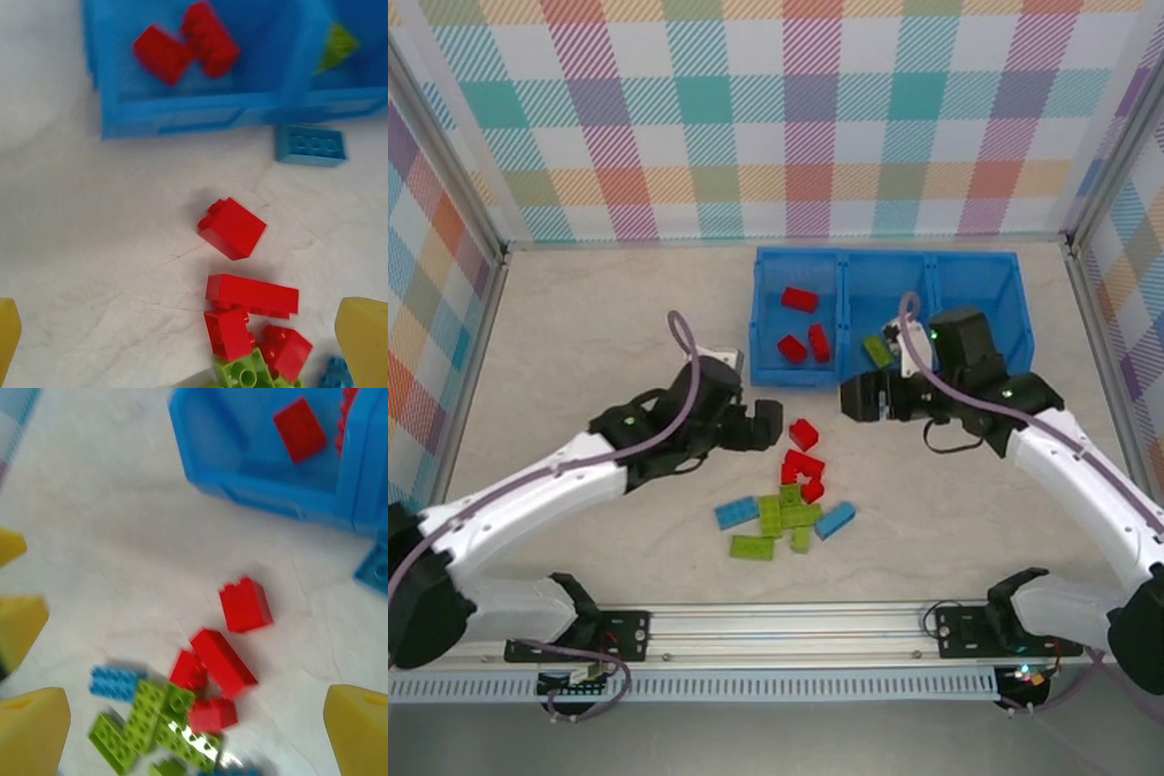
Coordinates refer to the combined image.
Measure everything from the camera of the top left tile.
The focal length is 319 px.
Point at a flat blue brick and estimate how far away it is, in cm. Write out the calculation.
Position in the image: (311, 145)
Opposite edges: (274, 142), (344, 149)
Apparent size = √((344 − 274)² + (149 − 142)²) = 70 px
Real size ≈ 6.8 cm
Distance = focal length × real size ÷ apparent size = 319 × 6.8 ÷ 70 = 31.0 cm
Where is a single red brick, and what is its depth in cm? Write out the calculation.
Position in the image: (232, 229)
Opposite edges: (206, 210), (255, 246)
Apparent size = √((255 − 206)² + (246 − 210)²) = 61 px
Real size ≈ 4.9 cm
Distance = focal length × real size ÷ apparent size = 319 × 4.9 ÷ 61 = 25.6 cm
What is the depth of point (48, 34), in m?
0.29
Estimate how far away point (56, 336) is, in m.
0.22
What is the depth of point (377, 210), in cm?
31.8
